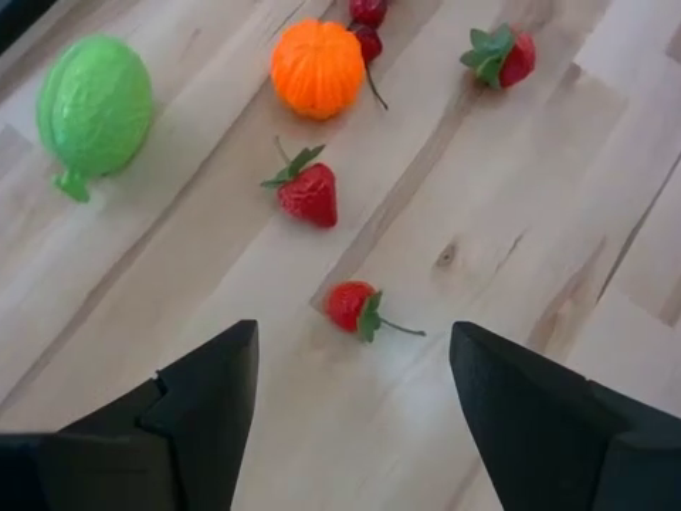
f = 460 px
Prompt: Please say which way the light green lumpy fruit at (95, 105) must be moved horizontally for it to be centred in this photo.
[A] right
[B] left
Response: A

Prompt: To reach the round orange fruit at (317, 67), which way would the light green lumpy fruit at (95, 105) need to slide across the image, right or left?
[A] left
[B] right
Response: B

Prompt: If the light green lumpy fruit at (95, 105) stays put, which way does the green stem at (371, 321) go to reach it, right or left?
[A] right
[B] left
Response: B

Prompt: Is the gripper opening of 0.03 metres too narrow to fit around the light green lumpy fruit at (95, 105)?
[A] No
[B] Yes
Response: B

Prompt: If the round orange fruit at (317, 67) were slid to the green stem at (371, 321), which way would it move in the image, down or up?
[A] up
[B] down
Response: B

Prompt: Is the light green lumpy fruit at (95, 105) down or up from the green stem at (371, 321) as it appears in the image?
[A] down
[B] up
Response: B

